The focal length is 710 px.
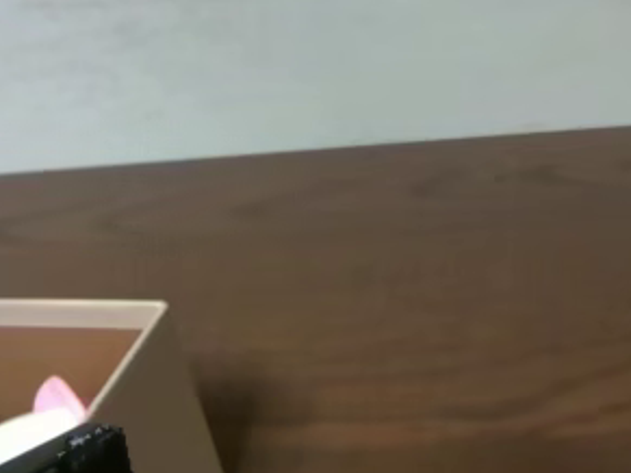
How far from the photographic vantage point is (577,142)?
22.38 inches

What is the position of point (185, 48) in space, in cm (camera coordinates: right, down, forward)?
(-10.1, -15.2, 59.8)

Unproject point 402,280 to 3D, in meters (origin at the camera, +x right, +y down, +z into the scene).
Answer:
(0.055, 0.028, 0.436)

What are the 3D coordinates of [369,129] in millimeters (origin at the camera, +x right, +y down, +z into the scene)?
(49, -93, 613)

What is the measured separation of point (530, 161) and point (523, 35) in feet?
0.341

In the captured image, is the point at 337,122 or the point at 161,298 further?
the point at 337,122

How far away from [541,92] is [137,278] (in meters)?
0.350

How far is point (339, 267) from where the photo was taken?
1.509 ft

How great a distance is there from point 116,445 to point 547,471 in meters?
0.237

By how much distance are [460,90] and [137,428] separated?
0.423m

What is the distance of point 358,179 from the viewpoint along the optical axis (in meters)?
0.565

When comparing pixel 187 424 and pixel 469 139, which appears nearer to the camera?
pixel 187 424

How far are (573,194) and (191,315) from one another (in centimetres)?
27.6

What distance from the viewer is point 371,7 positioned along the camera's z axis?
558 millimetres

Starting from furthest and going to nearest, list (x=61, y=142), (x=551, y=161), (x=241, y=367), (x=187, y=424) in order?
(x=61, y=142) > (x=551, y=161) > (x=241, y=367) > (x=187, y=424)

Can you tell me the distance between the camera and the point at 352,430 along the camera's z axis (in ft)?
1.101

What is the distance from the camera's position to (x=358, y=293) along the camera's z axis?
432 millimetres

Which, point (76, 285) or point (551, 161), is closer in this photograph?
point (76, 285)

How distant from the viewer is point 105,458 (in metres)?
0.099

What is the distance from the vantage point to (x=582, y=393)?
32.6cm

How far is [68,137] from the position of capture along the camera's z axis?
2.144ft

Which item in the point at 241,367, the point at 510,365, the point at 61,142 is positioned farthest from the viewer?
the point at 61,142

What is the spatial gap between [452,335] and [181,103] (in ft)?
1.135
